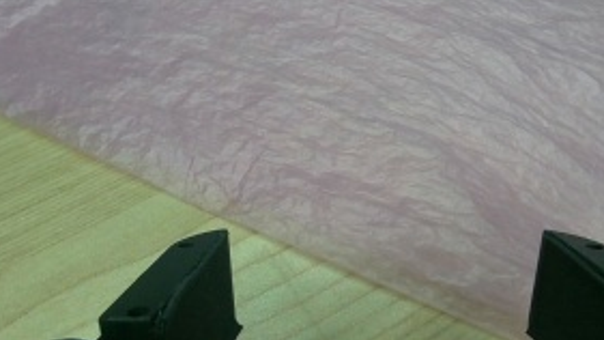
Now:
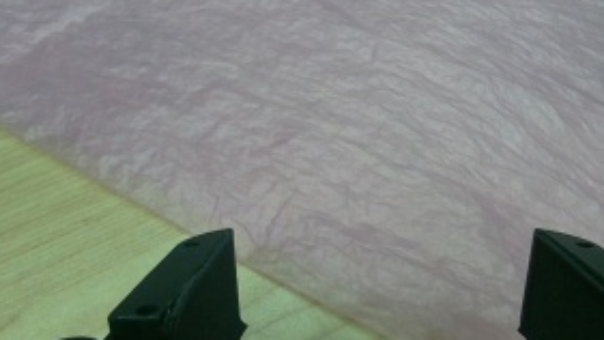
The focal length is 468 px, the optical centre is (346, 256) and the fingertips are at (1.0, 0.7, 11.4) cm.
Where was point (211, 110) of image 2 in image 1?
[184, 80]
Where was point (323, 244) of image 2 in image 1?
[292, 193]
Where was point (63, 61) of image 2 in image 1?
[39, 42]
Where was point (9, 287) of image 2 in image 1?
out of view
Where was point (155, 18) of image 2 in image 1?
out of view
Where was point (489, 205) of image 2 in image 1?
[449, 150]
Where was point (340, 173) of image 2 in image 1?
[308, 129]
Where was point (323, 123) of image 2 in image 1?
[291, 85]
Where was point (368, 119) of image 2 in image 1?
[334, 79]
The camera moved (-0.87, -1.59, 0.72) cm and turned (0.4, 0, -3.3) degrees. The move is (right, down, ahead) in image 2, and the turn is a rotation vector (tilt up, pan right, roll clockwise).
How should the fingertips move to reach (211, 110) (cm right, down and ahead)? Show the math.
In image 1: (184, 80)
Lens distortion: small
Without the rotation = (184, 80) rotated by (-0.4, 0, 3.3) degrees = (195, 75)
Disparity in y = 75 − 110 = -35 px
Pixels from centre = 75 − 256 = -181 px
Depth = (focal length × move down − pixels from centre × move ahead) ÷ disparity = (468 × (-1.59) − (-181) × 0.72) ÷ (-35) = (-744.12 − (-130.32)) ÷ (-35) = -613.8 ÷ (-35) = 17.5 cm
Right of the camera = (x − centre x) × depth ÷ focal length = (211 − 346) × 17.5 ÷ 468 = -5.0 cm
Down from the camera = (y − centre y) × depth ÷ focal length = (110 − 256) × 17.5 ÷ 468 = -5.5 cm
Offset = (right, down, depth) − fingertips = (-5.0, -5.5, 17.5) − (1.0, 0.7, 11.4) = (-6.0, -6.2, 6.1) cm
Would closing now pinch that exact spot? no
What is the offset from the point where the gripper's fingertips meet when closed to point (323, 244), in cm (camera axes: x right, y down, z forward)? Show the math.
In image 1: (292, 193)
Lens distortion: small
Without the rotation = (292, 193) rotated by (-0.4, 0, 3.3) degrees = (296, 193)
Disparity in y = 193 − 244 = -51 px
Pixels from centre = 193 − 256 = -63 px
Depth = (focal length × move down − pixels from centre × move ahead) ÷ disparity = (468 × (-1.59) − (-63) × 0.72) ÷ (-51) = (-744.12 − (-45.36)) ÷ (-51) = -698.76 ÷ (-51) = 13.7 cm
Right of the camera = (x − centre x) × depth ÷ focal length = (323 − 346) × 13.7 ÷ 468 = -0.7 cm
Down from the camera = (y − centre y) × depth ÷ focal length = (244 − 256) × 13.7 ÷ 468 = -0.4 cm
Offset = (right, down, depth) − fingertips = (-0.7, -0.4, 13.7) − (1.0, 0.7, 11.4) = (-1.7, -1.1, 2.3) cm
Would closing now pinch that exact spot? no
